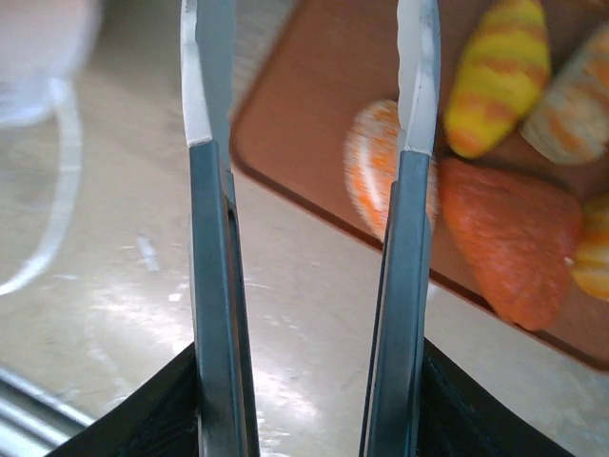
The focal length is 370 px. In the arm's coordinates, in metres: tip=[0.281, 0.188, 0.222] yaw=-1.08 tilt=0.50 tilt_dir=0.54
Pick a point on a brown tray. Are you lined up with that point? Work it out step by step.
Brown tray: at (330, 66)
Going straight down, the gripper lands at: (318, 269)
Gap right in the picture ≈ 0.012 m
Gap up in the picture ≈ 0.168 m
Picture right, in the arm's axes = (cos(yaw), sin(yaw)) = (cos(-1.08), sin(-1.08)) = (0.471, -0.882)
Picture up, in the arm's axes = (-sin(yaw), cos(yaw)) = (0.882, 0.471)
Move = gap right × picture right + gap up × picture up = 0.012 × (0.471, -0.882) + 0.168 × (0.882, 0.471) = (0.154, 0.069) m
Target = tip + move = (0.281, 0.188) + (0.154, 0.069) = (0.435, 0.257) m
Distance to move = √(0.154² + 0.069²) = 0.169 m
Lined up (within 0.02 m)? 0.169 ≥ 0.02, so no
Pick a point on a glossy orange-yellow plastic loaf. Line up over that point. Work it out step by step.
Glossy orange-yellow plastic loaf: at (501, 80)
Going straight down, the gripper lands at: (318, 269)
Gap right in the picture ≈ 0.132 m
Gap up in the picture ≈ 0.138 m
Picture right, in the arm's axes = (cos(yaw), sin(yaw)) = (cos(-1.08), sin(-1.08)) = (0.471, -0.882)
Picture up, in the arm's axes = (-sin(yaw), cos(yaw)) = (0.882, 0.471)
Move = gap right × picture right + gap up × picture up = 0.132 × (0.471, -0.882) + 0.138 × (0.882, 0.471) = (0.184, -0.051) m
Target = tip + move = (0.281, 0.188) + (0.184, -0.051) = (0.465, 0.137) m
Distance to move = √(0.184² + (-0.051)²) = 0.191 m
Lined up already (within 0.02 m)? 0.191 ≥ 0.02, so no
